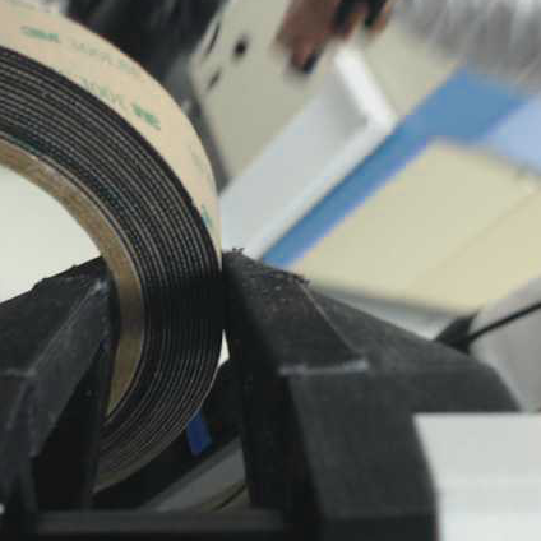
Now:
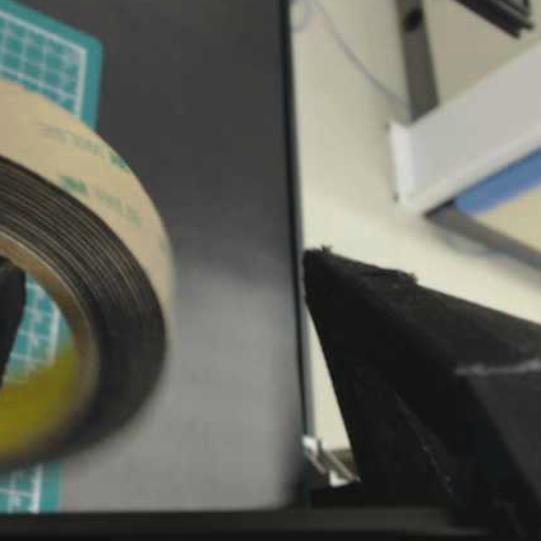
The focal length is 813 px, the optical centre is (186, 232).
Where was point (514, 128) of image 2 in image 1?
[292, 198]
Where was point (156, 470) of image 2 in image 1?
out of view
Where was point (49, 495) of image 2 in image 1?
out of view
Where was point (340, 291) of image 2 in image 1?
on the gripper
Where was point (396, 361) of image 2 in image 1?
on the gripper
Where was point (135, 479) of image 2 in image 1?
out of view
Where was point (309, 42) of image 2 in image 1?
hidden
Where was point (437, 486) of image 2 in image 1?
on the gripper
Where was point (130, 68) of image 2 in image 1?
out of view
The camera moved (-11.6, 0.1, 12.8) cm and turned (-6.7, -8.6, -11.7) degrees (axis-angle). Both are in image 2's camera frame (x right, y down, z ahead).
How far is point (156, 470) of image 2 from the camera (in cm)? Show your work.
In image 1: out of view, so can't triangulate
Depth ≈ 33.0 cm
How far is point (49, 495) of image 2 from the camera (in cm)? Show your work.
In image 1: out of view, so can't triangulate
Depth ≈ 29.7 cm
